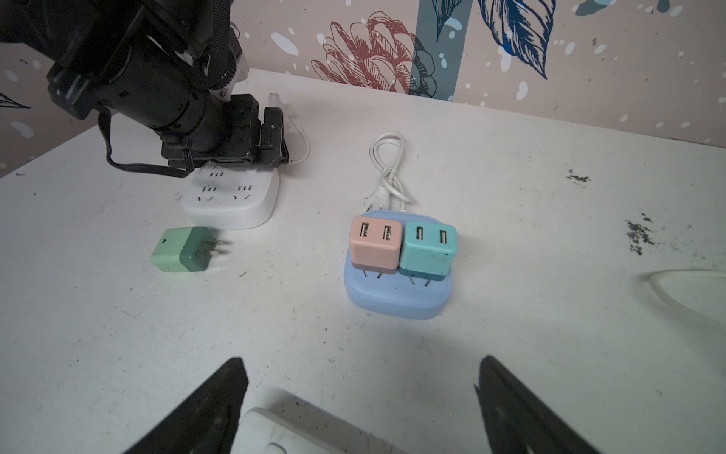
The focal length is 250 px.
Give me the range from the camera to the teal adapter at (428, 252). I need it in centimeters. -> Approximately 19.4 centimeters.
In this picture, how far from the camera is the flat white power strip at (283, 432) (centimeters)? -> Approximately 16.4 centimeters.
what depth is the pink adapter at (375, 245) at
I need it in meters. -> Approximately 0.194 meters.
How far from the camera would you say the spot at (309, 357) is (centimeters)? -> Approximately 21.8 centimeters.
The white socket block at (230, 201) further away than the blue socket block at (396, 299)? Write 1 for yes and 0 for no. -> 1
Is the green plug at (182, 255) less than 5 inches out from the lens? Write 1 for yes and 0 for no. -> 0
